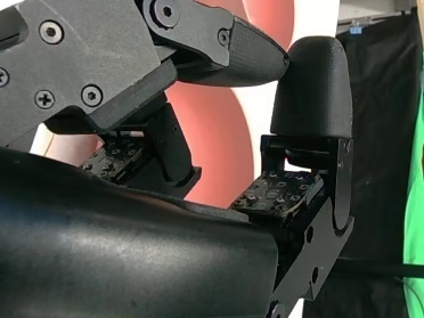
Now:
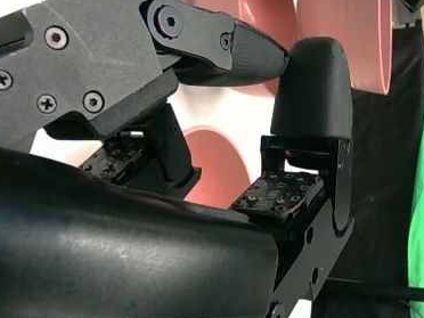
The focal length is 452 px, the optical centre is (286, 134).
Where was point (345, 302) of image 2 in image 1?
[340, 279]
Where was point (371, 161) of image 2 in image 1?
[366, 144]
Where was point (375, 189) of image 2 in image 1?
[370, 171]
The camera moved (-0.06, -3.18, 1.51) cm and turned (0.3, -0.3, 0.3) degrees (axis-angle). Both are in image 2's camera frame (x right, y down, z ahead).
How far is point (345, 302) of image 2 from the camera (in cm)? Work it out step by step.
Same point in image 1: (340, 279)
Lens distortion: small
Corrected for the turn = (340, 279) rotated by (-0.3, 0.3, -0.3) degrees = (343, 281)
Disparity in y = 281 - 302 = -21 px
Pixels from centre = 281 - 134 = 147 px
Depth = (focal length · move down - pixels from centre · move ahead) / disparity = (452 · (-3.18) - 147 · 1.51) / (-21) = (-1437.36 - 221.97) / (-21) = -1659.33 / (-21) = 79.0 cm
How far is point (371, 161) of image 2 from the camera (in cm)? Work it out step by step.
Same point in image 1: (366, 144)
Lens distortion: small
Corrected for the turn = (366, 144) rotated by (-0.3, 0.3, -0.3) degrees = (369, 146)
Disparity in y = 146 - 161 = -15 px
Pixels from centre = 146 - 134 = 12 px
Depth = (focal length · move down - pixels from centre · move ahead) / disparity = (452 · (-3.18) - 12 · 1.51) / (-15) = (-1437.36 - 18.12) / (-15) = -1455.48 / (-15) = 97.0 cm
